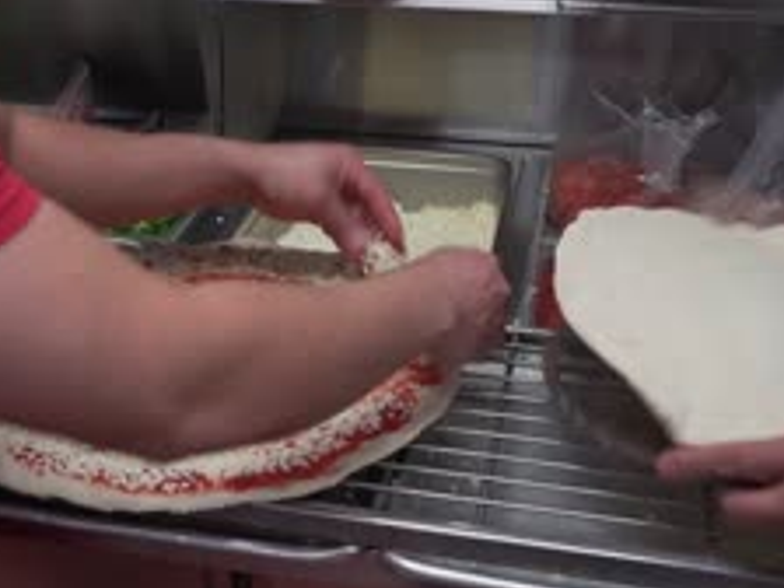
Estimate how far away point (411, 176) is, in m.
1.376
